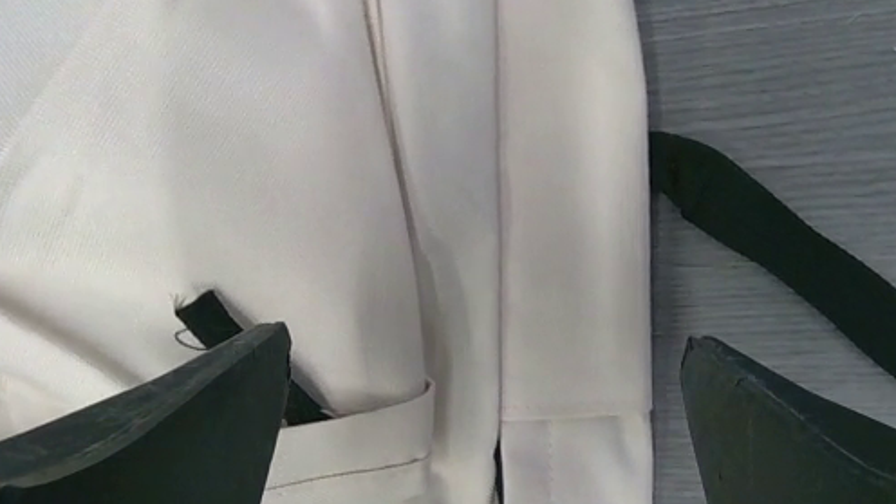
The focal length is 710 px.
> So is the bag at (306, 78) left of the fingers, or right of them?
left
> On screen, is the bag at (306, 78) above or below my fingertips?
above
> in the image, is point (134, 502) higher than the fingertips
no
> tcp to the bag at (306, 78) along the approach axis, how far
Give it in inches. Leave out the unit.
2.9
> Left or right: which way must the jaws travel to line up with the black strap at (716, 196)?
right
